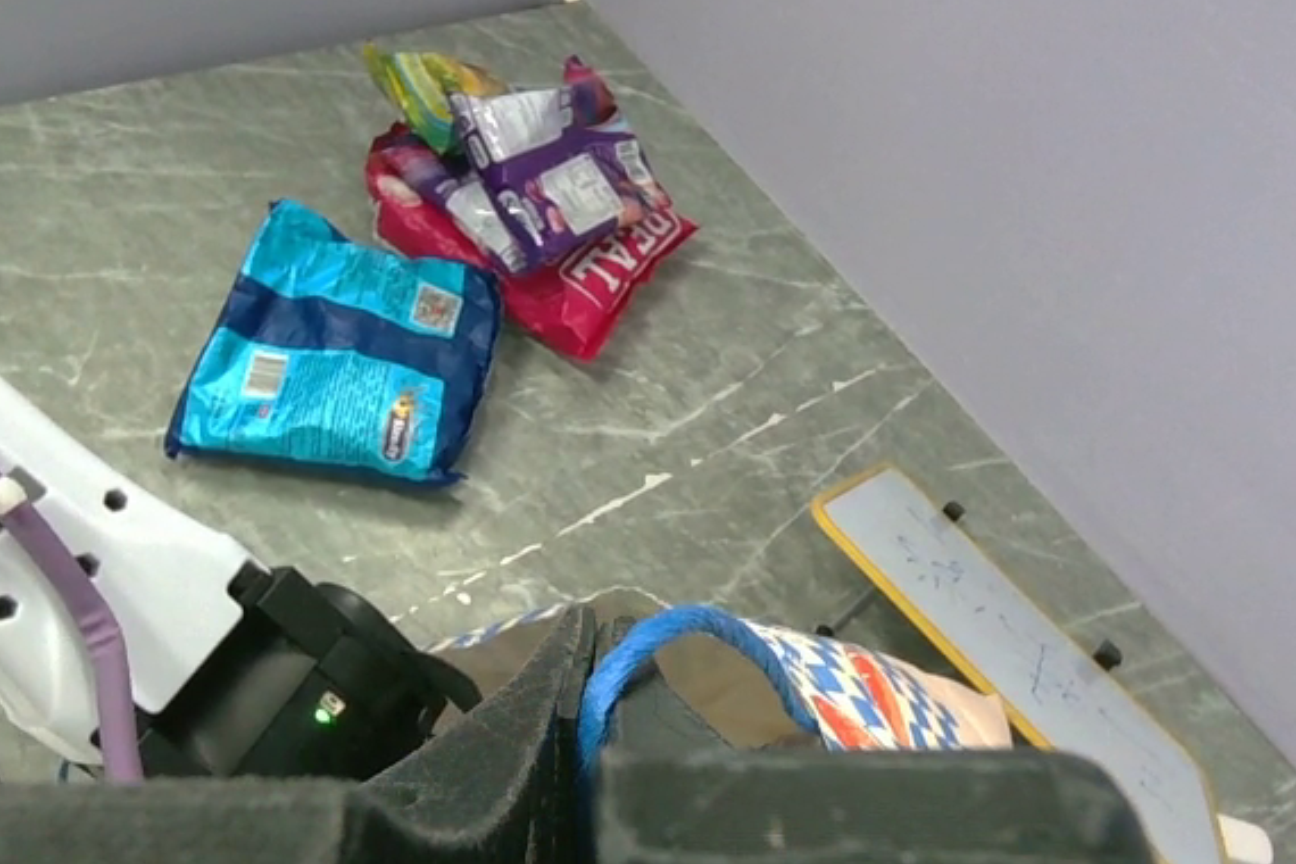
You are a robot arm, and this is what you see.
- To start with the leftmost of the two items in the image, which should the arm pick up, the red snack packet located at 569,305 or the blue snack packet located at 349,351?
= the blue snack packet
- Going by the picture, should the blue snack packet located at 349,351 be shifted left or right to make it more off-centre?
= left
